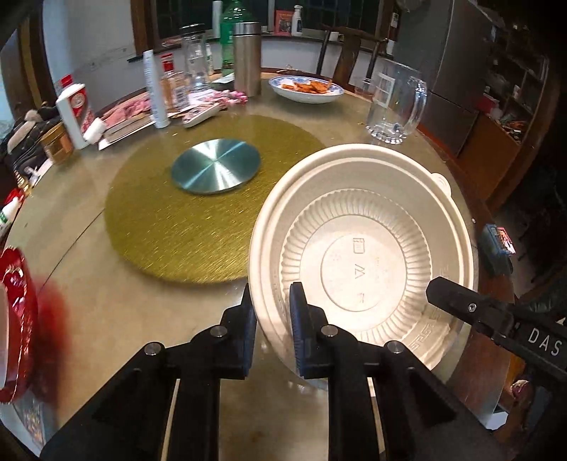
the spot at pixel (290, 259)/the spot at pixel (309, 99) closer to camera: the spot at pixel (290, 259)
the spot at pixel (255, 66) to the spot at pixel (391, 123) straight line: 31.9cm
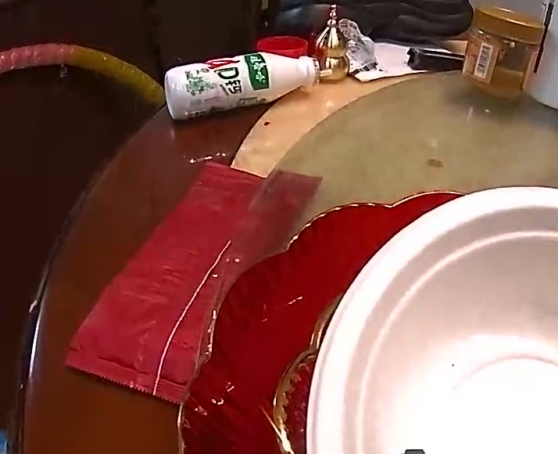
the spot at pixel (538, 453)/the spot at pixel (459, 40) closer to camera: the spot at pixel (538, 453)
the spot at pixel (402, 174) to the spot at pixel (492, 452) straight line: 24.9cm
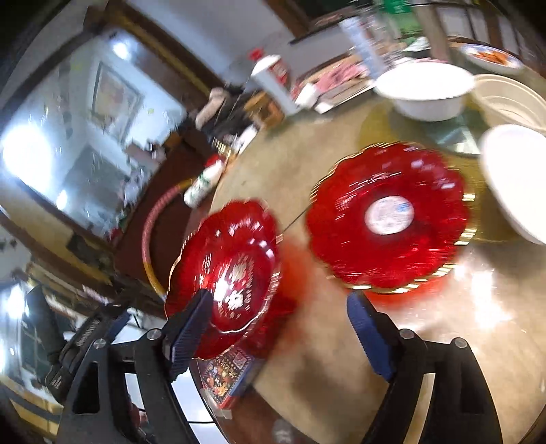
the spot at pixel (277, 213)/the spot at pixel (285, 120) closer to camera: the spot at pixel (277, 213)
the spot at pixel (277, 213) to the spot at pixel (304, 244) straight line: 8.5cm
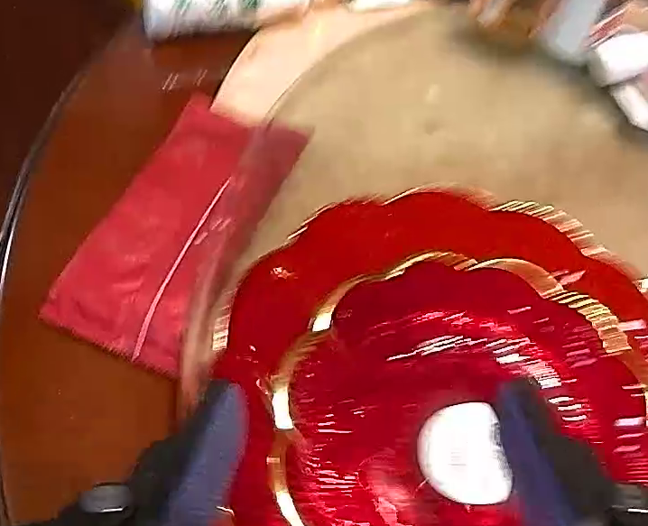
the spot at pixel (72, 467)/the spot at pixel (459, 14) closer to camera: the spot at pixel (72, 467)
the spot at pixel (570, 24) to the spot at pixel (391, 429) straight line: 42.8cm
